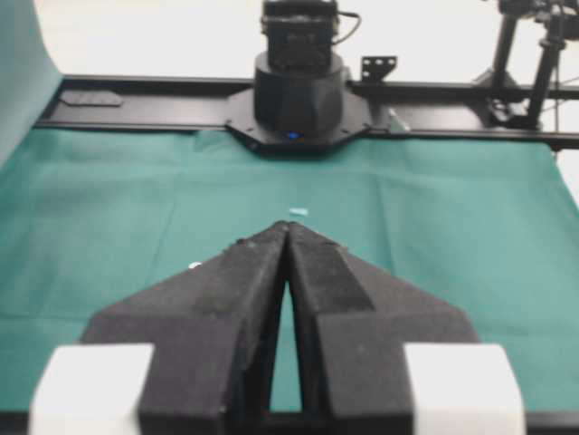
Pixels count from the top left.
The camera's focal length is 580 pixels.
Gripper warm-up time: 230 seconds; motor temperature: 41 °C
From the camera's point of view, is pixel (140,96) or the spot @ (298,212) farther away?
pixel (140,96)
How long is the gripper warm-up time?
230 seconds
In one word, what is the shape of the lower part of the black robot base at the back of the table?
Cylindrical
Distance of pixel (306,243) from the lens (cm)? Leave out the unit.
10.4
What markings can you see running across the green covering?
Faint crease lines
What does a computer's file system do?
It organizes how files are stored and found on a storage device.
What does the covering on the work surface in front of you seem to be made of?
It seems to be made of fabric.
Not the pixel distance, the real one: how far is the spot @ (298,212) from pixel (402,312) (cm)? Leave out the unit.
57.5
